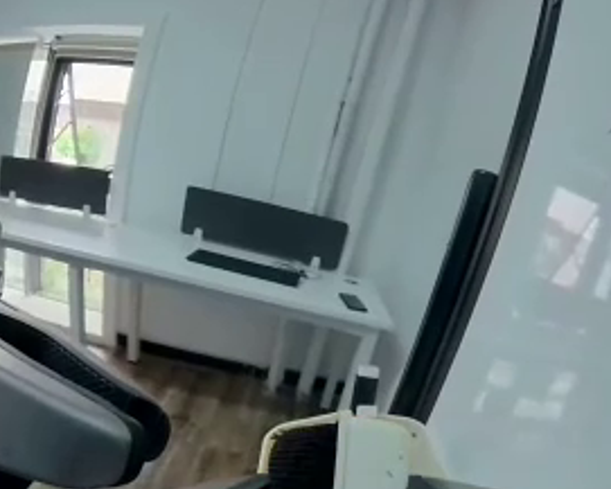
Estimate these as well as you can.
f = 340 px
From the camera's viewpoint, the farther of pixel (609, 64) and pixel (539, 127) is pixel (539, 127).
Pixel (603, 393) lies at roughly 8cm from the camera.
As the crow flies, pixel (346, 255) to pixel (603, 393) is 170cm.
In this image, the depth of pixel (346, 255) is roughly 177cm.
